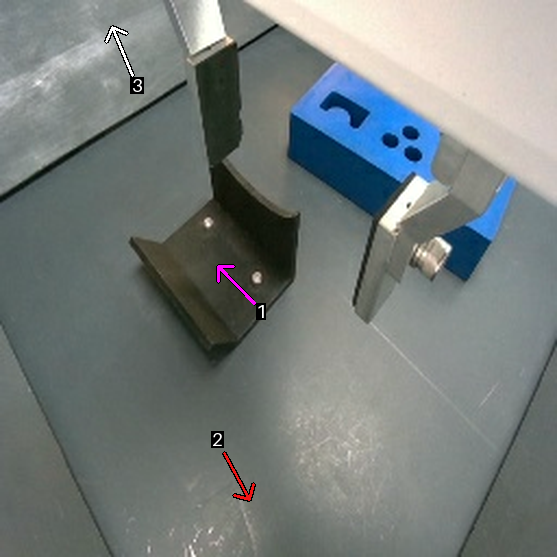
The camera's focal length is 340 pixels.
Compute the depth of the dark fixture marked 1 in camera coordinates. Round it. I'd say 34 centimetres.
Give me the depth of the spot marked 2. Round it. The camera is 26 centimetres from the spot marked 2.
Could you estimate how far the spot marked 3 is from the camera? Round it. Close to 44 centimetres.
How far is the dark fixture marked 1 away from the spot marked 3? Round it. ~30 centimetres
